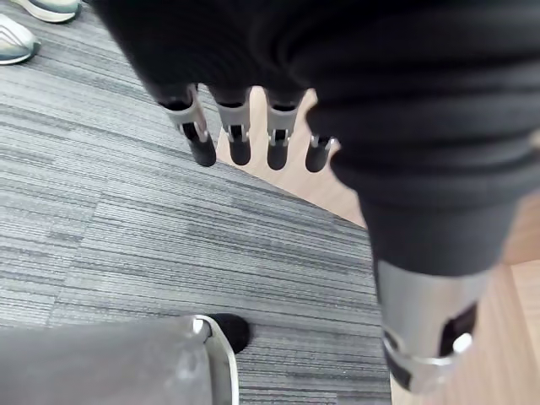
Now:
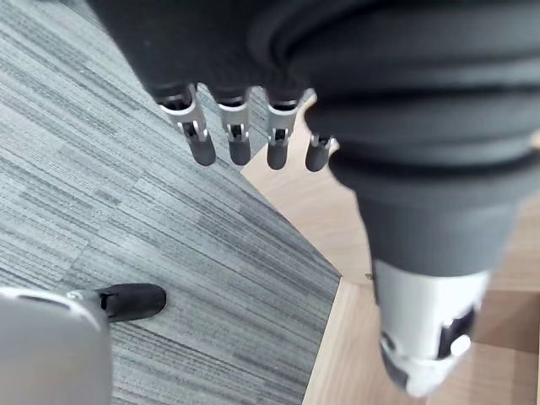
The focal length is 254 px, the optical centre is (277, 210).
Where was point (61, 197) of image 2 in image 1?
[6, 255]
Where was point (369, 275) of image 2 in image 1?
hidden
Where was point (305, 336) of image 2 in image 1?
[363, 321]
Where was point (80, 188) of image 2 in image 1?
[27, 237]
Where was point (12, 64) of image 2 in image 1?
out of view
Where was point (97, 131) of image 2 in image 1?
[31, 166]
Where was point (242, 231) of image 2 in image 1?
[244, 226]
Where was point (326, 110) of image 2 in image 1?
on the gripper
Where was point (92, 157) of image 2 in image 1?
[32, 197]
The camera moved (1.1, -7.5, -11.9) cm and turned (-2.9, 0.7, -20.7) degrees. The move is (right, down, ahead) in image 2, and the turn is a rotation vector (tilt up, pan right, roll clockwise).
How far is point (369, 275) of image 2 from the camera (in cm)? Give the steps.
Same point in image 1: hidden, so can't triangulate
Depth ≈ 60.0 cm
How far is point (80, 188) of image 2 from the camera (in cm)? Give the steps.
Same point in image 1: (27, 237)
Lens distortion: small
Corrected for the turn = (27, 237) rotated by (2.9, -0.7, 20.7) degrees = (29, 133)
Disparity in y = 133 - 188 = -55 px
Pixels from centre = 133 - 210 = -77 px
Depth = (focal length * move down - pixels from centre * move ahead) / disparity = (254 * (-7.5) - (-77) * (-11.9)) / (-55) = (-1905 - 916.3) / (-55) = -2821.3 / (-55) = 51.3 cm
